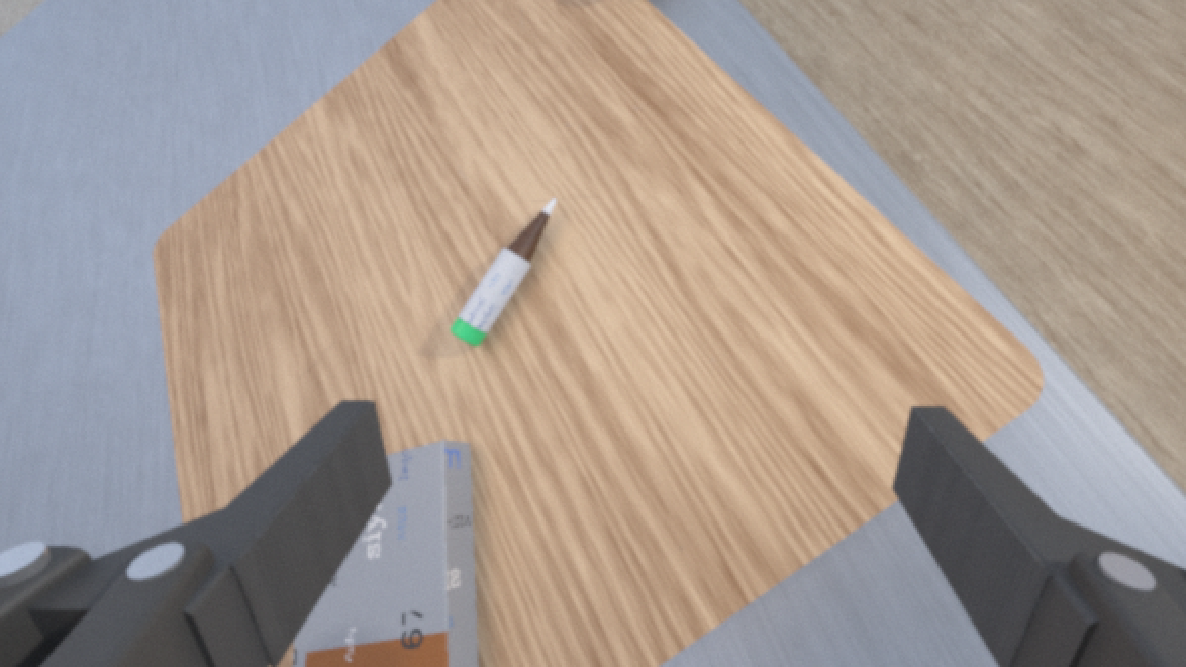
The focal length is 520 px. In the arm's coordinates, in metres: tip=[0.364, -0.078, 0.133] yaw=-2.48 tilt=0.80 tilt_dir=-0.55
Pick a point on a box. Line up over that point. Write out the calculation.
Box: pixel (397, 617)
Going straight down, the gripper lands at: (752, 467)
Gap right in the picture ≈ -0.148 m
Gap up in the picture ≈ -0.060 m
Picture right, in the arm's axes = (cos(yaw), sin(yaw)) = (cos(-2.48), sin(-2.48)) = (-0.789, -0.614)
Picture up, in the arm's axes = (-sin(yaw), cos(yaw)) = (0.614, -0.789)
Move = gap right · picture right + gap up · picture up = -0.148 · (-0.789, -0.614) + (-0.060) · (0.614, -0.789) = (0.080, 0.138) m
New position = tip + move = (0.364, -0.078) + (0.080, 0.138) = (0.444, 0.060) m
Distance to move = √(0.080² + 0.138²) = 0.160 m
Already lined up (within 0.02 m)? 0.160 ≥ 0.02, so no
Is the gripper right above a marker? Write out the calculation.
Marker: pixel (500, 281)
Going straight down, the gripper lands at: (752, 467)
Gap right in the picture ≈ -0.119 m
Gap up in the picture ≈ 0.088 m
Picture right, in the arm's axes = (cos(yaw), sin(yaw)) = (cos(-2.48), sin(-2.48)) = (-0.789, -0.614)
Picture up, in the arm's axes = (-sin(yaw), cos(yaw)) = (0.614, -0.789)
Move = gap right · picture right + gap up · picture up = -0.119 · (-0.789, -0.614) + 0.088 · (0.614, -0.789) = (0.148, 0.004) m
New position = tip + move = (0.364, -0.078) + (0.148, 0.004) = (0.512, -0.074) m
Distance to move = √(0.148² + 0.004²) = 0.148 m
Lined up (within 0.02 m)? 0.148 ≥ 0.02, so no
